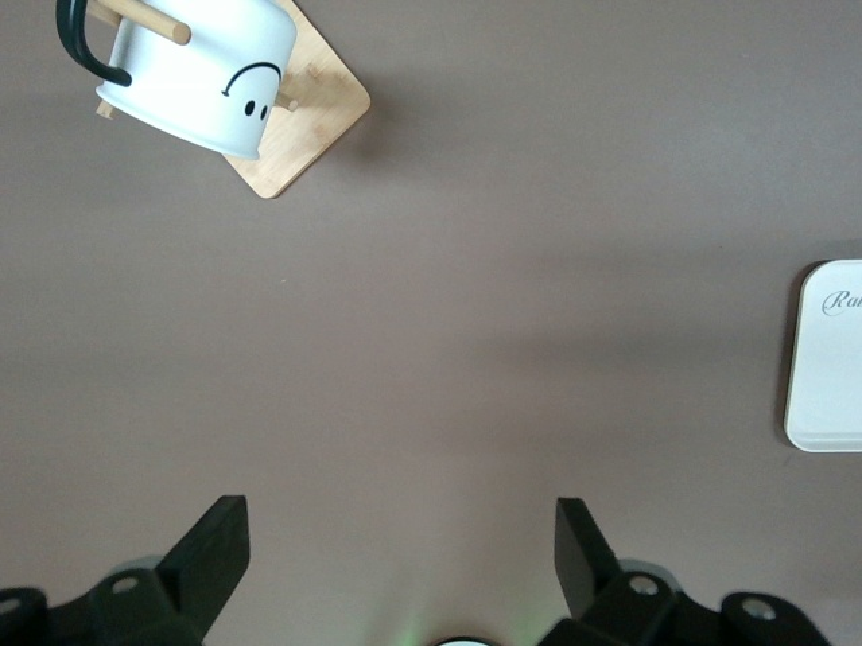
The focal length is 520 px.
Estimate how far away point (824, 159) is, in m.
0.536
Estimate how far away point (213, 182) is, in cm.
57.9
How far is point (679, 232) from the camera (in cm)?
56.1
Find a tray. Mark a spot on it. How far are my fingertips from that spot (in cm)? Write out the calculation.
Where the fingertips would meet: pixel (402, 525), depth ≈ 16.4 cm
Tray: pixel (829, 355), depth ≈ 57.1 cm
Forward = object depth - fingertip depth = 57.1 - 16.4 = 40.7 cm
Right of the fingertips ≈ 44.5 cm
Down from the fingertips ≈ -3.2 cm
Straight-line distance = √(forward² + right² + down²) = √(40.7² + 44.5² + (-3.2)²) = 60.4 cm
